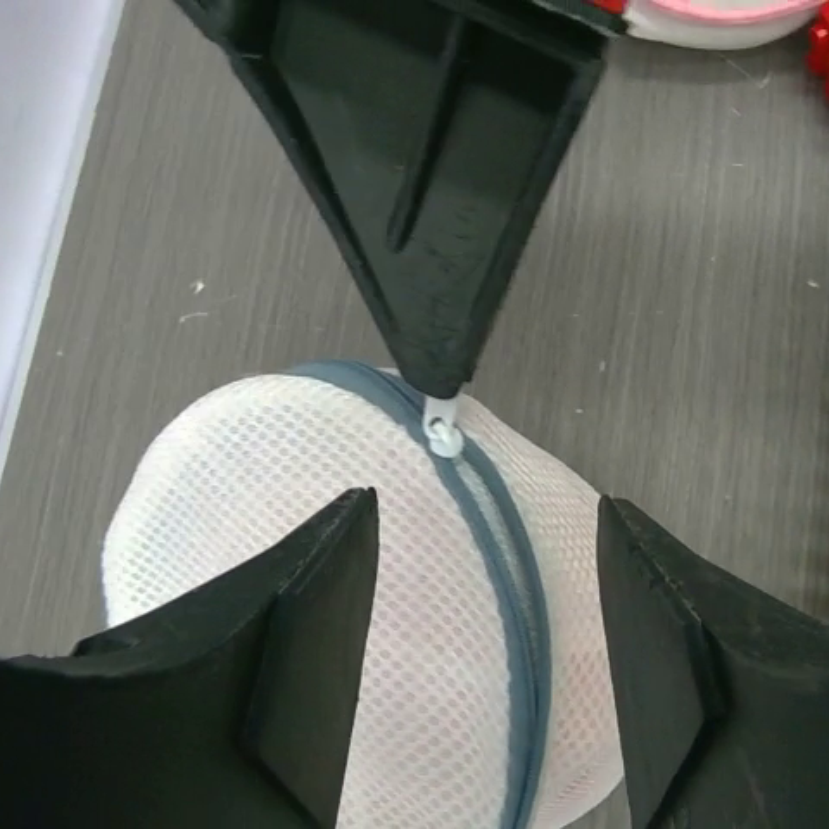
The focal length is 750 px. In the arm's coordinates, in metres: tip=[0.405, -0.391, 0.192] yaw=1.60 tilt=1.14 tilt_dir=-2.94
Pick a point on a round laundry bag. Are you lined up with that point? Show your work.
Round laundry bag: pixel (484, 738)
Going straight down, the gripper lands at: (534, 524)
Gap right in the image ≈ -0.013 m
Gap up in the image ≈ -0.051 m
Image right, in the arm's axes = (cos(yaw), sin(yaw)) = (cos(1.60), sin(1.60)) = (-0.029, 1.000)
Image up, in the arm's axes = (-sin(yaw), cos(yaw)) = (-1.000, -0.029)
Move = gap right * image right + gap up * image up = -0.013 * (-0.029, 1.000) + (-0.051) * (-1.000, -0.029) = (0.051, -0.012) m
New position = tip + move = (0.405, -0.391) + (0.051, -0.012) = (0.456, -0.403) m
Length of the move = sqrt(0.051^2 + (-0.012)^2) = 0.052 m
Lined up (within 0.02 m)? 0.052 >= 0.02, so no
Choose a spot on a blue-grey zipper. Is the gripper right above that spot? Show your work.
Blue-grey zipper: pixel (468, 474)
Going straight down, the gripper lands at: (534, 524)
Gap right in the image ≈ -0.014 m
Gap up in the image ≈ 0.011 m
Image right, in the arm's axes = (cos(yaw), sin(yaw)) = (cos(1.60), sin(1.60)) = (-0.029, 1.000)
Image up, in the arm's axes = (-sin(yaw), cos(yaw)) = (-1.000, -0.029)
Move = gap right * image right + gap up * image up = -0.014 * (-0.029, 1.000) + 0.011 * (-1.000, -0.029) = (-0.011, -0.014) m
New position = tip + move = (0.405, -0.391) + (-0.011, -0.014) = (0.394, -0.405) m
Length of the move = sqrt((-0.011)^2 + (-0.014)^2) = 0.018 m
Lined up (within 0.02 m)? 0.018 < 0.02, so yes
